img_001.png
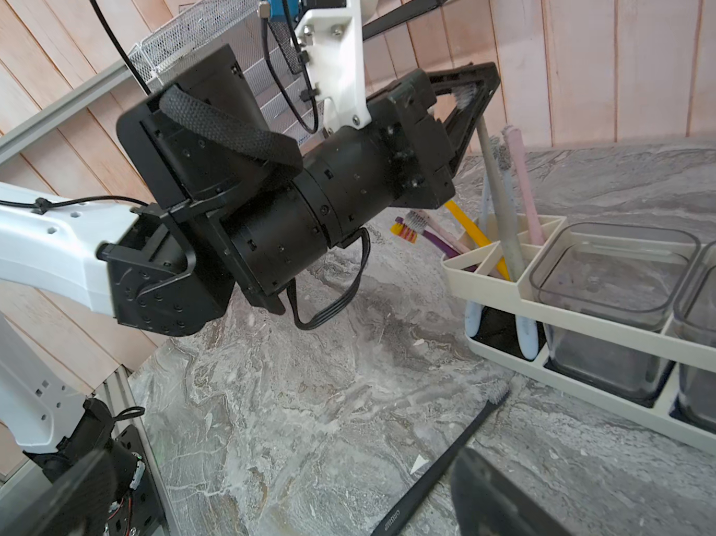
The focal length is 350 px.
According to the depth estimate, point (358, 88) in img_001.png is 21 cm from the camera.
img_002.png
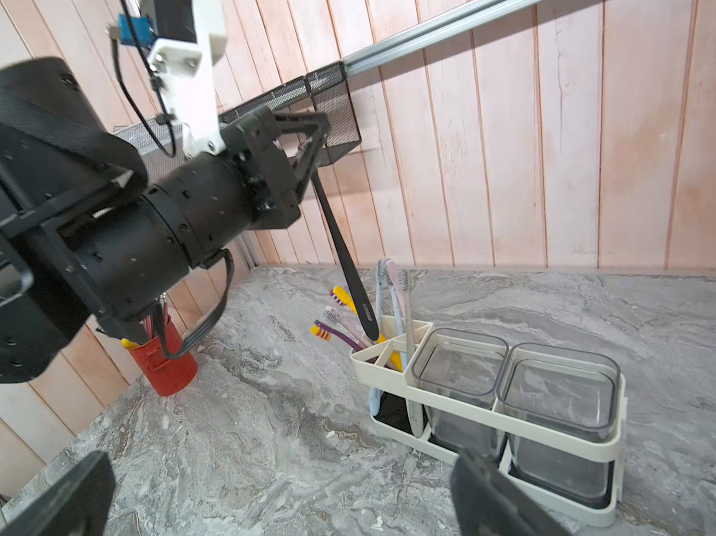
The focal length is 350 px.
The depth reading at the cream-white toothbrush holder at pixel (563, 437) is 31 cm.
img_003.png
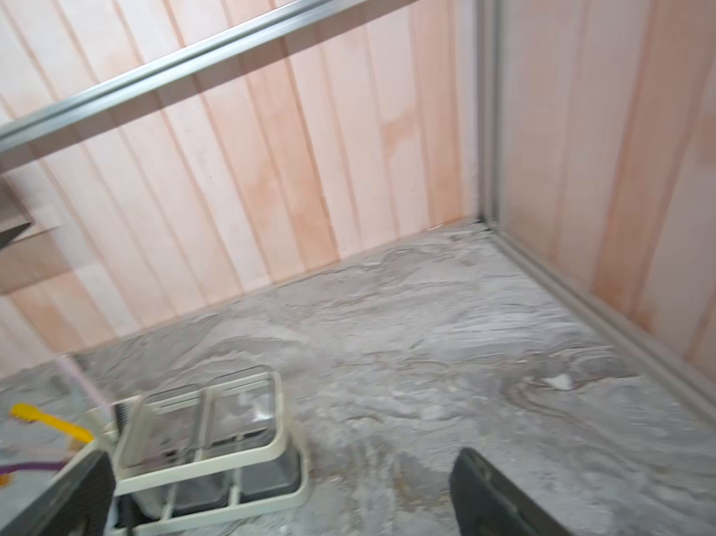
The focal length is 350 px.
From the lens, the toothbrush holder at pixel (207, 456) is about 31 cm away.
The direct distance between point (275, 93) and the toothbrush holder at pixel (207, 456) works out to 47 cm.
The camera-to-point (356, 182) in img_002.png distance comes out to 78 cm.
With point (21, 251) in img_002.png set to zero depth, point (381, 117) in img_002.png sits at 53 cm.
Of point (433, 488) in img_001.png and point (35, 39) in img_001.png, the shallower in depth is point (433, 488) in img_001.png.
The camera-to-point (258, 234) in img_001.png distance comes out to 19 cm.
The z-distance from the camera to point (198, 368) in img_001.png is 58 cm.
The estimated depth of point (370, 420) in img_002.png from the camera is 48 cm.
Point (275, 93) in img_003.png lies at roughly 53 cm from the camera.
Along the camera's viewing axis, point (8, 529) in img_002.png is 5 cm out.
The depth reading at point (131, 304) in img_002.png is 17 cm.
